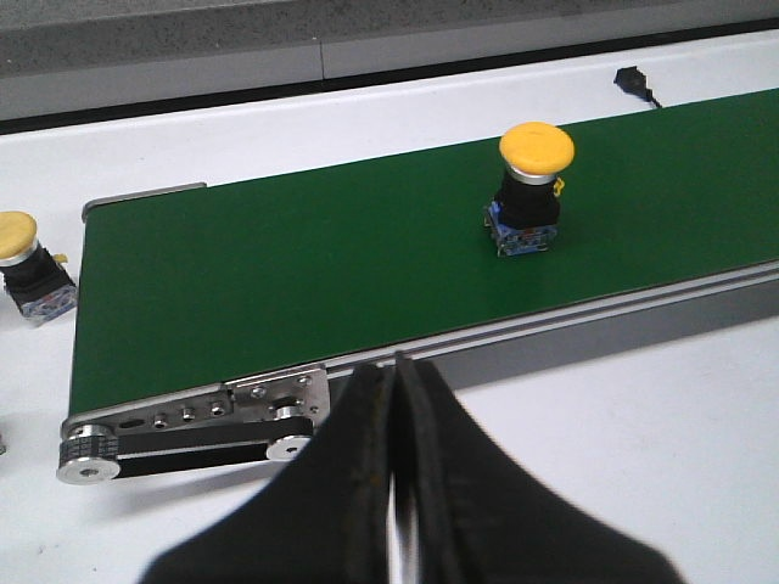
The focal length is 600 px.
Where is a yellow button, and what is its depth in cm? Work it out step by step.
Position in the image: (533, 146)
Edge pixels: (499, 148), (573, 148)
Span in the image = 573 - 499 = 74 px
True span ~ 3.9 cm
Depth = focal length * true span / span in the image = 600 * 3.9 / 74 = 31.6 cm
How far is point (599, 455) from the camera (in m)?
0.360
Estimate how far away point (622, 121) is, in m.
0.447
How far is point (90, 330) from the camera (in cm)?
33.1
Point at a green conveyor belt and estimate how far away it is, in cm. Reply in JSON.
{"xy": [223, 282], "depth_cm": 35.2}
